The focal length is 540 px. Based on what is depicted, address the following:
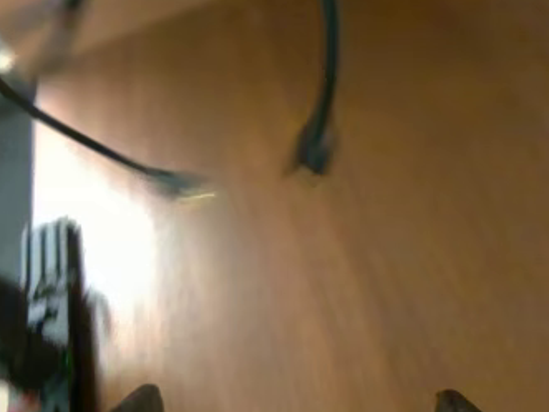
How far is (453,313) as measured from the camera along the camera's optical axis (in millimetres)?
525

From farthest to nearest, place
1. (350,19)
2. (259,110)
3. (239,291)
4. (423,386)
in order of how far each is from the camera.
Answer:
(350,19), (259,110), (239,291), (423,386)

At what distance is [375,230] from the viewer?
23.55 inches

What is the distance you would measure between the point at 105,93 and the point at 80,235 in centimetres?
25.4

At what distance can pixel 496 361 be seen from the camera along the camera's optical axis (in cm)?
49.0

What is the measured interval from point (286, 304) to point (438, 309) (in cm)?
15.9

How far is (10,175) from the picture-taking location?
2.011 m

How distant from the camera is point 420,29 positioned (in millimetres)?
757

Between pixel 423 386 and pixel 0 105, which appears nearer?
pixel 423 386

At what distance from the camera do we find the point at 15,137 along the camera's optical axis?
2126 mm

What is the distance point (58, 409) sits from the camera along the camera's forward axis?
547 millimetres

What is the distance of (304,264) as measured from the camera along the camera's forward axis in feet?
1.958

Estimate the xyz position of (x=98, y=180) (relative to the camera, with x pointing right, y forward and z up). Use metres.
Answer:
(-0.239, 0.748, 0.035)

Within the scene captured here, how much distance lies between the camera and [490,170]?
0.603 m

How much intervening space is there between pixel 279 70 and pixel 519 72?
32.3cm

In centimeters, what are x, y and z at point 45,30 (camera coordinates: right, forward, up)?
(-36.3, 87.9, 27.8)

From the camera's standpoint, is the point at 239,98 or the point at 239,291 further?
the point at 239,98

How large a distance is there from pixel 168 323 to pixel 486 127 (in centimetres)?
43.7

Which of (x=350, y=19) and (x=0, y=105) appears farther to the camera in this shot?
(x=0, y=105)

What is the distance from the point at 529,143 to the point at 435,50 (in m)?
0.196

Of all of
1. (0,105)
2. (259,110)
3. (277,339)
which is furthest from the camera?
(0,105)

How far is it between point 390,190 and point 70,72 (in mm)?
577

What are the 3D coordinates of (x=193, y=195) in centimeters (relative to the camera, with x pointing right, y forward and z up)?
(-10.2, 69.2, 1.3)
